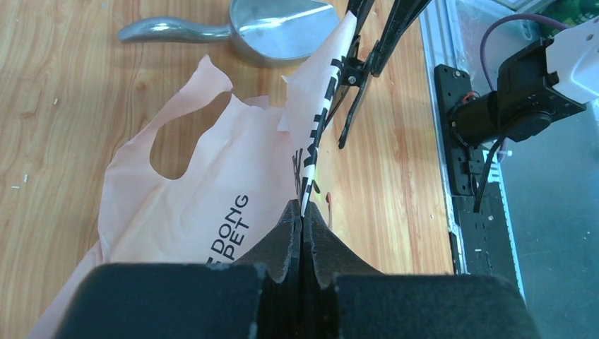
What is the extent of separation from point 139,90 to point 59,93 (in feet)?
0.190

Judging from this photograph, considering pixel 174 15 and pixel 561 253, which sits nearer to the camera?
pixel 174 15

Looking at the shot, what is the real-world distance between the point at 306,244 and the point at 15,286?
0.776ft

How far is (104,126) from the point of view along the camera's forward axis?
253mm

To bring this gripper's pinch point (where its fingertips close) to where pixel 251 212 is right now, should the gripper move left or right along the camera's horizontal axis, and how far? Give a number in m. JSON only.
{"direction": "left", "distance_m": 0.027}

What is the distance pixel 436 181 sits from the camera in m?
0.410

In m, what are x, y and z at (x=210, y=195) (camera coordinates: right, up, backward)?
(-0.053, -0.013, -0.173)

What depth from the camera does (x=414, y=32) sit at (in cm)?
46.1

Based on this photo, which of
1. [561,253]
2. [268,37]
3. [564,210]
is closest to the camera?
[268,37]

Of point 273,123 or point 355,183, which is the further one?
point 355,183

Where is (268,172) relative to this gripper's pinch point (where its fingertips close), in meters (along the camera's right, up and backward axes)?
(-0.019, 0.017, -0.020)

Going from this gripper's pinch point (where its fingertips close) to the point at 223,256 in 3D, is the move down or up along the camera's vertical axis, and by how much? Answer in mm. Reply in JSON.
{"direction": "down", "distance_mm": 27}

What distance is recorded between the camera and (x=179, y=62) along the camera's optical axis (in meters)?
0.293

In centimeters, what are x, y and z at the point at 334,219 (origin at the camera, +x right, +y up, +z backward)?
(3.2, -5.1, -32.8)

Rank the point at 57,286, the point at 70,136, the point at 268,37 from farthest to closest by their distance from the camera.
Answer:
the point at 268,37 > the point at 70,136 > the point at 57,286

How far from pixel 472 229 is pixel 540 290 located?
0.521 feet

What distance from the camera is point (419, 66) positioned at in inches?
17.70

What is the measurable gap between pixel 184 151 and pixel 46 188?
10.3 centimetres

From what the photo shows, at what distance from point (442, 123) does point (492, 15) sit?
0.307 metres

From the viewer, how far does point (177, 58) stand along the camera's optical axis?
29.3 centimetres

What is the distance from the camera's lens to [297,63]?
0.341m

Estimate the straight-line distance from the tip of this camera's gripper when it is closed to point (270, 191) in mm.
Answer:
25

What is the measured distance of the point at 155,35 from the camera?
0.243 metres

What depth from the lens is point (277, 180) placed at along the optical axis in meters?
0.166

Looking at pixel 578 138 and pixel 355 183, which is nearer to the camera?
pixel 355 183

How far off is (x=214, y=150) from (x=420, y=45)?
40.5 centimetres

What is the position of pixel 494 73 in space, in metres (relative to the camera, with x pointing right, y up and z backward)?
(0.332, 0.173, -0.530)
